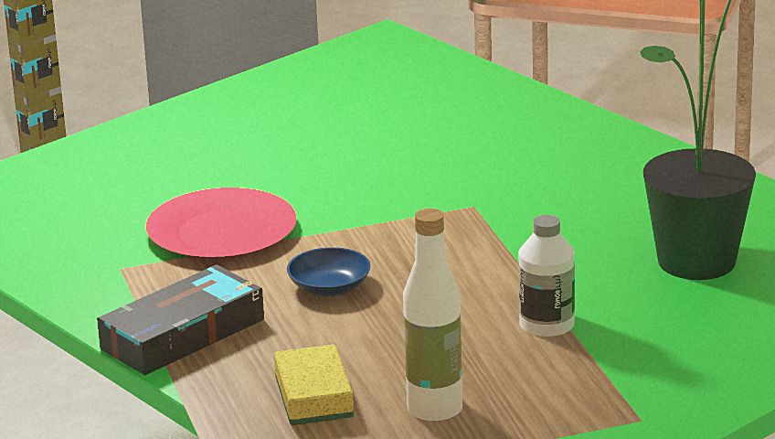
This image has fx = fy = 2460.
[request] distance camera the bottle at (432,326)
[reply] 2.56 meters
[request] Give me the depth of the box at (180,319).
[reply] 2.74 meters
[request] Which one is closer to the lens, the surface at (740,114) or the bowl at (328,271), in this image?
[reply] the bowl at (328,271)
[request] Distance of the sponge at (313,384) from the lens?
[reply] 2.63 meters
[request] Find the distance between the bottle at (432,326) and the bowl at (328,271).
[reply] 0.37 meters
